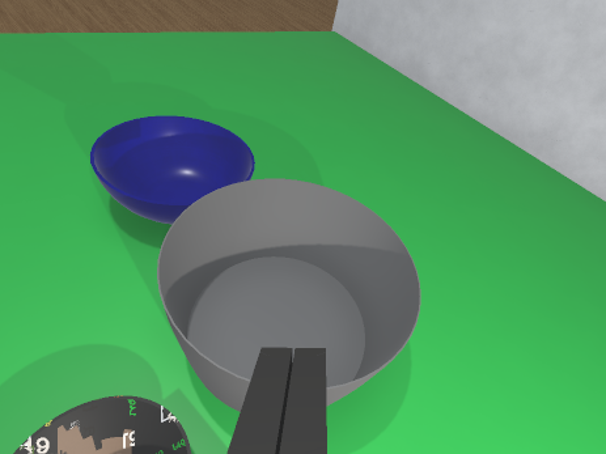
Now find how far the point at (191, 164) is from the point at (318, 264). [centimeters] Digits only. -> 20.3
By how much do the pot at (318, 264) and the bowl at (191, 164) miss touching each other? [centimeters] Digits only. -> 2.5
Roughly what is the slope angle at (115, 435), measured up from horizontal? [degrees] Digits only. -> 46
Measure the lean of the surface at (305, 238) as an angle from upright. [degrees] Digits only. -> 10
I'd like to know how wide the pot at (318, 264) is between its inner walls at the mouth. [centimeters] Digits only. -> 18.9
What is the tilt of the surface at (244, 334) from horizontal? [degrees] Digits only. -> 0
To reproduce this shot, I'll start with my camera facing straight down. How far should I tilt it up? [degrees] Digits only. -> 46
